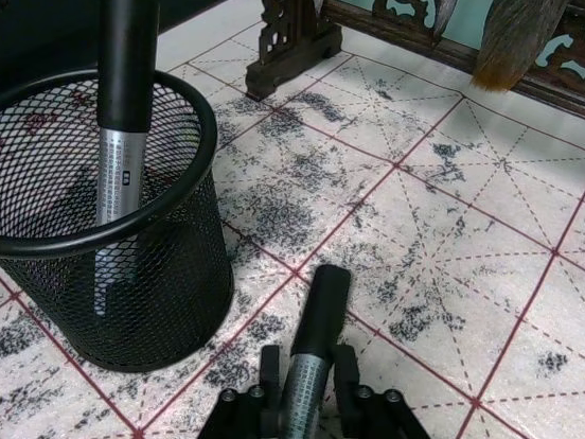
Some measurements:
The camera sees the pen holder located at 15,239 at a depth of 107 mm.
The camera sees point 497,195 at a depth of 249 mm.
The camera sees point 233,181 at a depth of 255 mm.
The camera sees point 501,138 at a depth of 283 mm.
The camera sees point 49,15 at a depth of 394 mm.
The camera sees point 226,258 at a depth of 195 mm.
